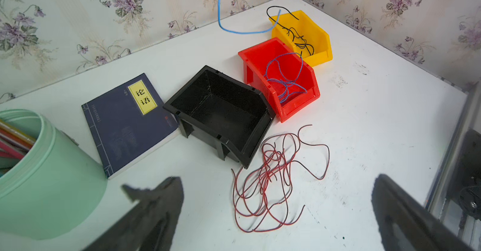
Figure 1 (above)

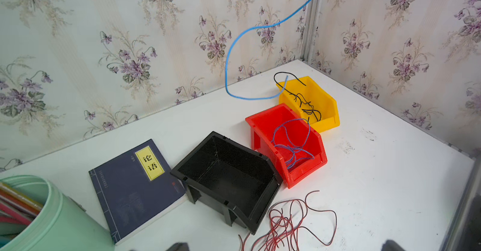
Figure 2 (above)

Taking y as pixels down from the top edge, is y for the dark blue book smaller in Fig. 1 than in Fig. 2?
yes
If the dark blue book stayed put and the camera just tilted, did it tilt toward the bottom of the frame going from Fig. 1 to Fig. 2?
no
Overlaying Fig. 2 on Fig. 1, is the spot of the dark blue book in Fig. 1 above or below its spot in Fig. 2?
above
